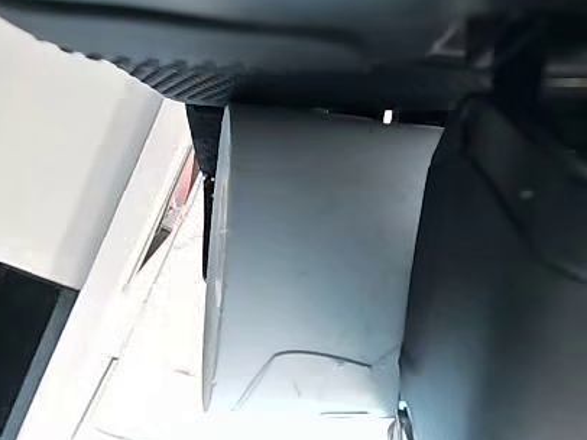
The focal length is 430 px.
[request] Work out how far the spot at pixel x=555, y=293 is from the camera's viewpoint.
A. 1.3cm B. 7.4cm C. 4.2cm D. 2.3cm
[reply] C.
[request] checking depth order, the spot at pixel x=391, y=294 or the spot at pixel x=5, y=194 nearer the camera?
A. the spot at pixel x=5, y=194 B. the spot at pixel x=391, y=294
[reply] B.
[request] how far apart the spot at pixel x=555, y=293 and the spot at pixel x=5, y=194
A. 38.6cm B. 21.0cm C. 70.8cm D. 129.7cm
[reply] C.
[request] Can you estimate how far the spot at pixel x=391, y=294 is from the spot at pixel x=466, y=28?
A. 7.4cm B. 4.5cm C. 2.8cm
[reply] B.
[request] Tell me the distance from the viewpoint to the spot at pixel x=492, y=5.
A. 8.2cm B. 4.4cm
[reply] B.
